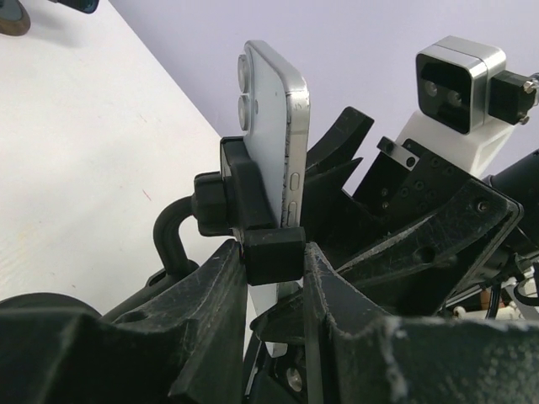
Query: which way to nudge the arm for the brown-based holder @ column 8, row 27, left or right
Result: Left.
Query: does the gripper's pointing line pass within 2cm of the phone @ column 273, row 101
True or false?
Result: False.
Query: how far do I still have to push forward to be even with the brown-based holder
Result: 31.6cm.
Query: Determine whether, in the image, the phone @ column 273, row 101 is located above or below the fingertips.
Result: Above.
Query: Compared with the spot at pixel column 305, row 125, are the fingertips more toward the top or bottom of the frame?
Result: Bottom.
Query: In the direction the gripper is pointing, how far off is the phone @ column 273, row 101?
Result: 2.9cm.
